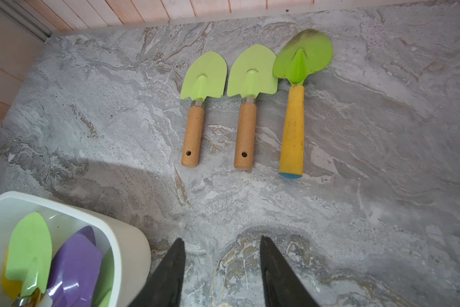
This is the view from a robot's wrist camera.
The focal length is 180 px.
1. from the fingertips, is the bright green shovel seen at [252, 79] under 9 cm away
No.
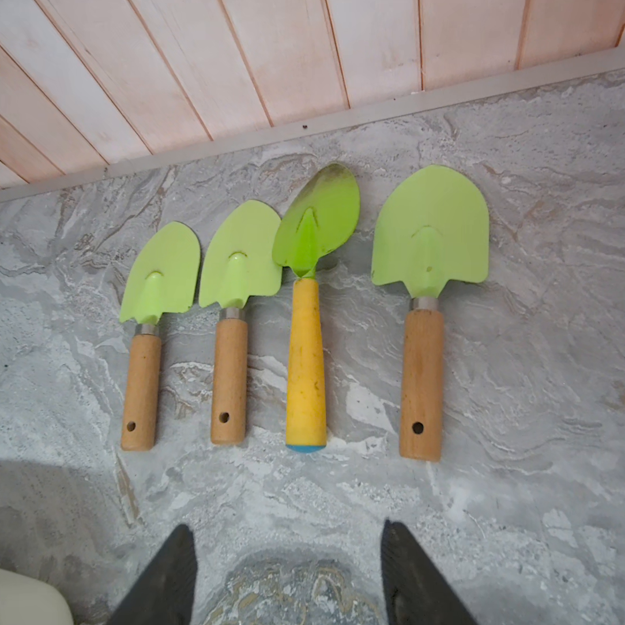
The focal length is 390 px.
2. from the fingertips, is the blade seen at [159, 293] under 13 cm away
No.
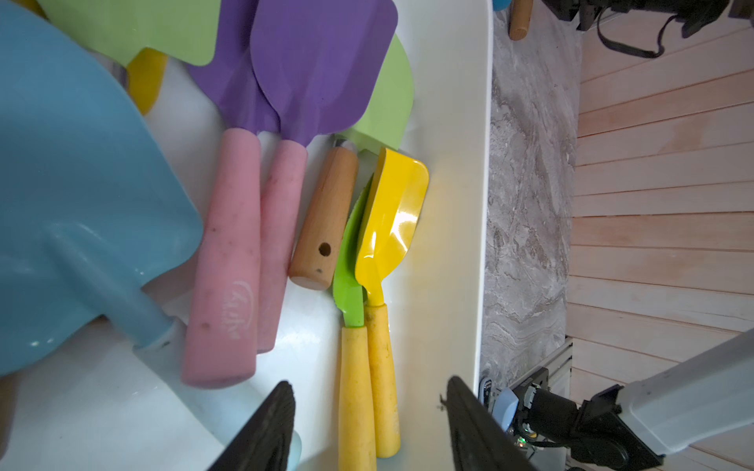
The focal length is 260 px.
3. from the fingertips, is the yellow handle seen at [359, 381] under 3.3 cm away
No.
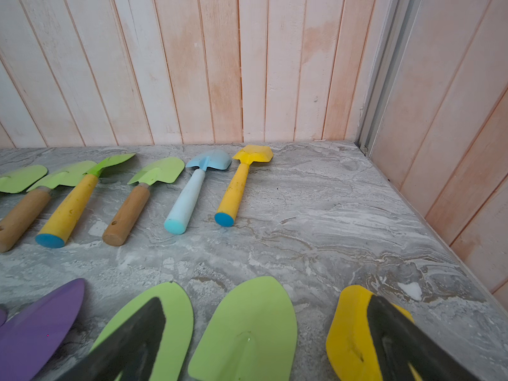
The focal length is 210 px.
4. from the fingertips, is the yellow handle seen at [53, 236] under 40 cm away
Yes.
